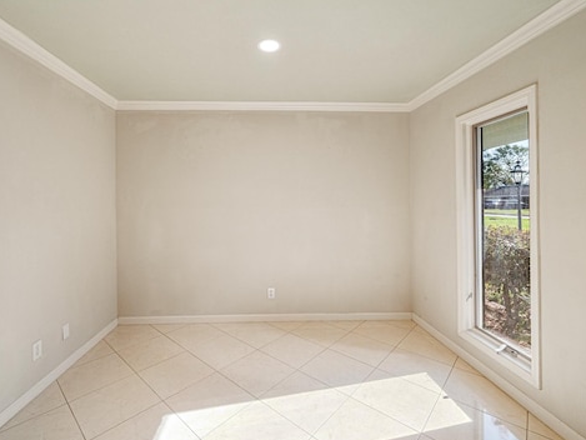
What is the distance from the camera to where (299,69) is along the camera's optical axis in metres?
2.45

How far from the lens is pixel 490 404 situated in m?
2.23

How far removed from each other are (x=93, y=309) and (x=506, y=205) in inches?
147

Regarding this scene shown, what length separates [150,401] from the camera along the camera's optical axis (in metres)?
2.09

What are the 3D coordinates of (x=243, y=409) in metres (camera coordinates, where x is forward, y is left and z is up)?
(2.07, 0.35, -1.26)

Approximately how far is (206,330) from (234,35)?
2813 millimetres

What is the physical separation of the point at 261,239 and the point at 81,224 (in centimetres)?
179

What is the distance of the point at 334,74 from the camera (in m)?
2.58

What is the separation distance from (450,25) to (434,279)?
2.27 metres

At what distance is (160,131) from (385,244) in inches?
112

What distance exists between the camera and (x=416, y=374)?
257cm

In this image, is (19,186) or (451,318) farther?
(451,318)

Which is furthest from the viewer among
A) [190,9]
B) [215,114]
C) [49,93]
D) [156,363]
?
[215,114]

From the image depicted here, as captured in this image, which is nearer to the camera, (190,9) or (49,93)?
(190,9)

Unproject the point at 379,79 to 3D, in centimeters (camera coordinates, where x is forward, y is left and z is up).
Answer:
(273, -76, 128)

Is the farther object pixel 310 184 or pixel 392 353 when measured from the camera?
pixel 310 184

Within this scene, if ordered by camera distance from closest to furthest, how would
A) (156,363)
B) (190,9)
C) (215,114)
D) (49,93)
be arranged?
(190,9) → (49,93) → (156,363) → (215,114)

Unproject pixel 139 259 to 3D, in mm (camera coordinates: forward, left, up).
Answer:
(3278, 1748, -436)

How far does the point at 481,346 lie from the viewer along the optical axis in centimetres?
260

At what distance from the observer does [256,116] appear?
11.0ft

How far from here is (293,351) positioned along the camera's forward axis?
2878 millimetres

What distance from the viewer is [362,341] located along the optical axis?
10.2ft

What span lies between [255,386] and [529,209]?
7.54 ft
